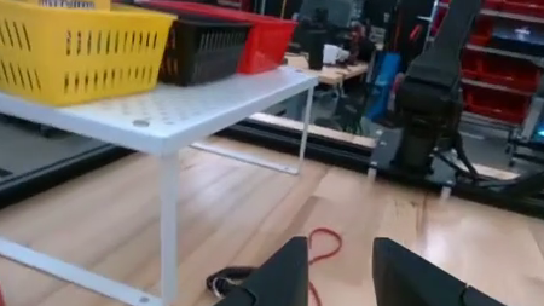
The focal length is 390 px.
Prompt: The yellow basket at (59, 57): lateral and vertical shift needed to align the TCP?
A) 154 mm left; 51 mm up B) 154 mm right; 51 mm up C) 154 mm right; 51 mm down D) 154 mm left; 51 mm down
Response: A)

Prompt: In the approach direction, what's the distance between the fingertips and the yellow basket?
A) 273 mm B) 141 mm
Response: B)

